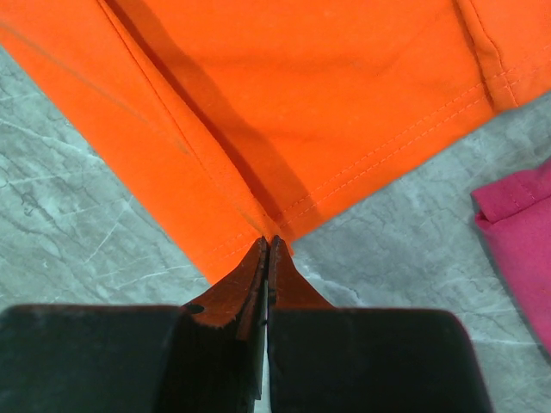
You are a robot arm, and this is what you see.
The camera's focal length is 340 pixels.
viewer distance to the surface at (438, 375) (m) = 0.030
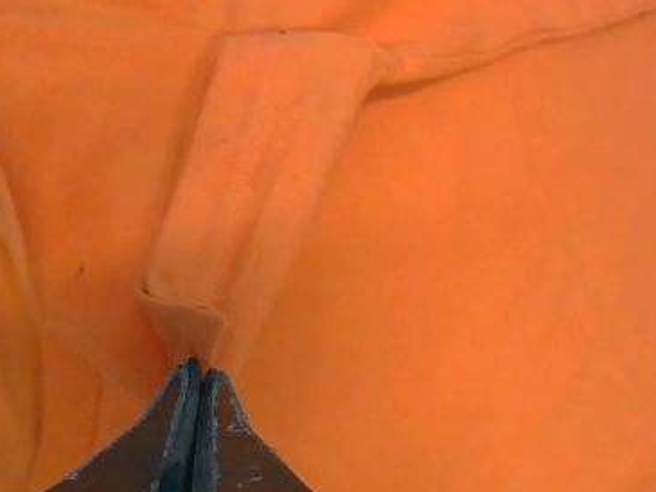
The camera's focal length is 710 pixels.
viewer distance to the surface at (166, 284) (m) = 0.245
